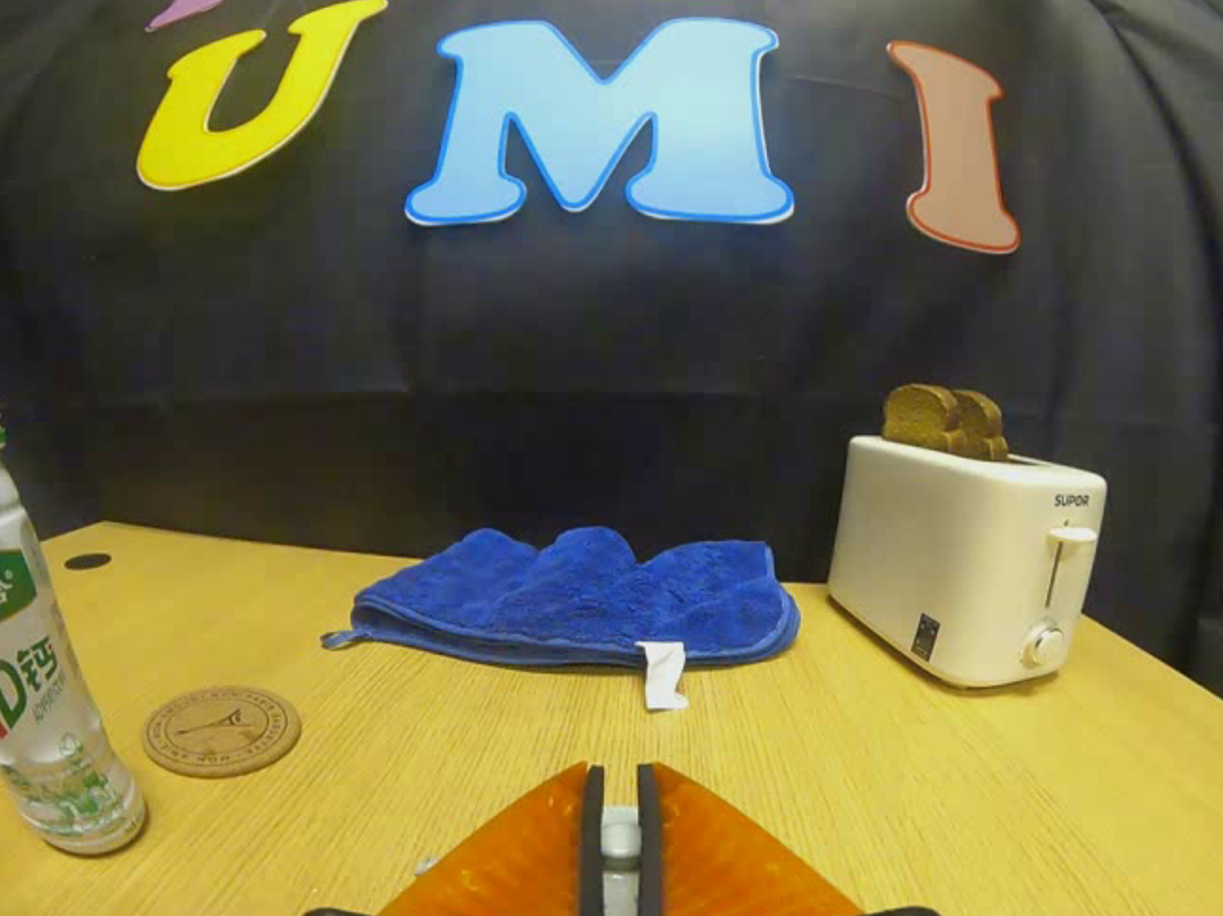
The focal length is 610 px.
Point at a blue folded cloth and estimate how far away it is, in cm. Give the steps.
Pixel: (570, 597)
Edges: (356, 597), (790, 597)
Size in pixels = 790 - 356 = 434 px
Physical size: about 30.4 cm
Depth = focal length * physical size / size in pixels = 610 * 30.4 / 434 = 42.7 cm
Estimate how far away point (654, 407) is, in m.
0.544
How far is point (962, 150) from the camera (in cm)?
49.2
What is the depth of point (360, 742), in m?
0.254
